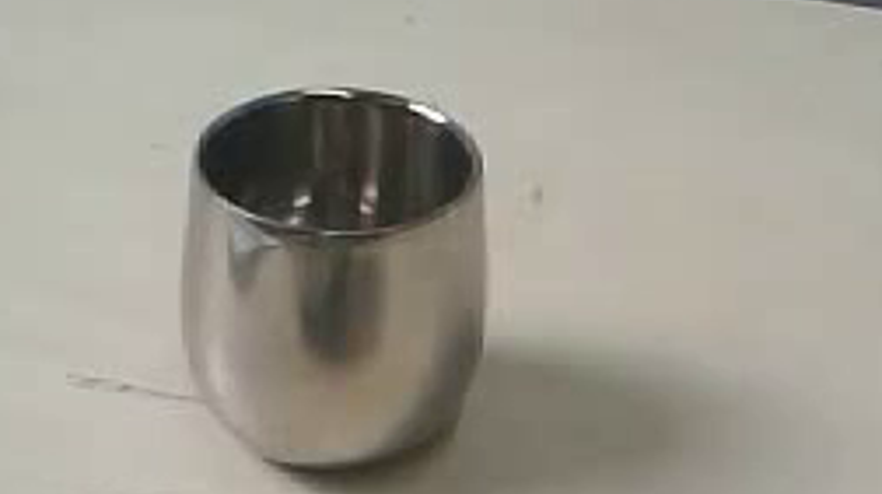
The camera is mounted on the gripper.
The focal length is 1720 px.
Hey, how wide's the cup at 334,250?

about 6.9 cm

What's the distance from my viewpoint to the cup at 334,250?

about 37.5 cm

